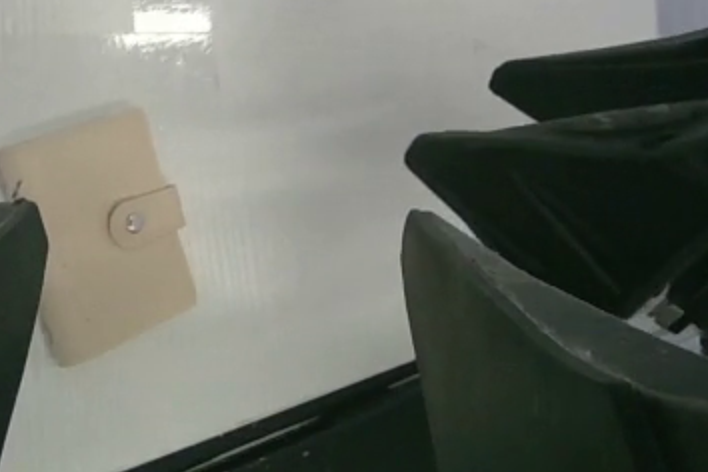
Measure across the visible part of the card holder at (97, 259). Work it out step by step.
True span ≈ 11.1 cm
Edges: (66, 118), (134, 337)
Span in pixels = sqrt((134 - 66)^2 + (337 - 118)^2) = 229 px
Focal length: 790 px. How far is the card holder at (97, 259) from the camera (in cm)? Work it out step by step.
Depth = focal length * true span / span in pixels = 790 * 11.1 / 229 = 38.3 cm
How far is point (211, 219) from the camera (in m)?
0.418
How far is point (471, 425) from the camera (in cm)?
10.2
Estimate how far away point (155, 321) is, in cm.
38.6
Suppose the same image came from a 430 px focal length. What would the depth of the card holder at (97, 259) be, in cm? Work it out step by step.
Depth = focal length * true span / span in pixels = 430 * 11.1 / 229 = 20.8 cm
